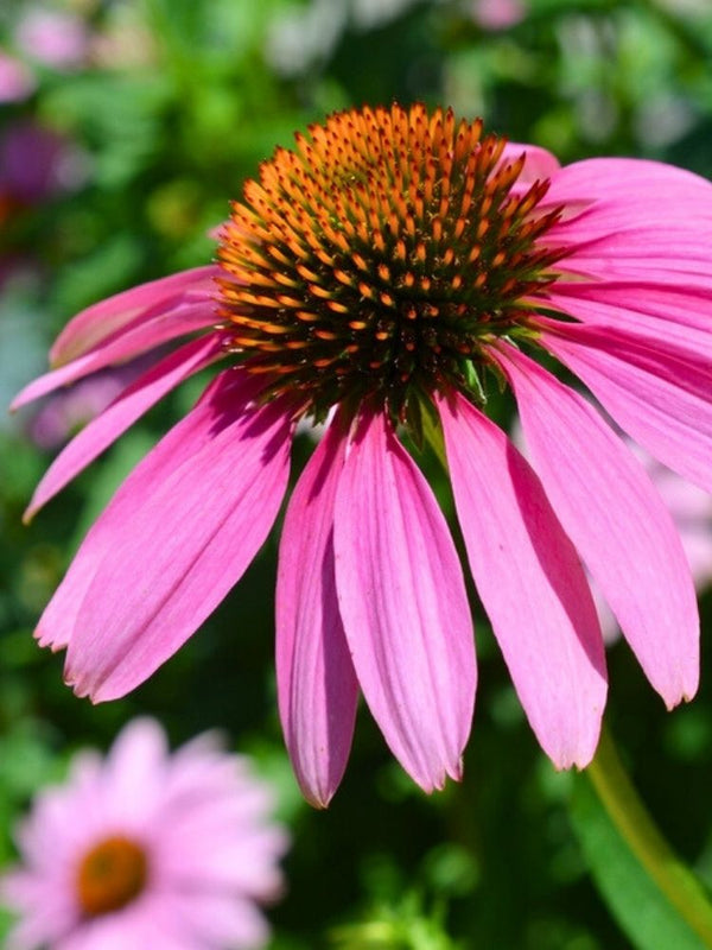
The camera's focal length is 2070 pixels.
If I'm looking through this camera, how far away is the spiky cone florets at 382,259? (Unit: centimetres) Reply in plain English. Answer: 21.5 centimeters, roughly.
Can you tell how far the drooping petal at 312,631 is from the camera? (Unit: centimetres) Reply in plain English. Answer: It's about 19.0 centimeters away.
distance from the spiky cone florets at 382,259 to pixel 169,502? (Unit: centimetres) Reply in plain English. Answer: Close to 3.5 centimeters.
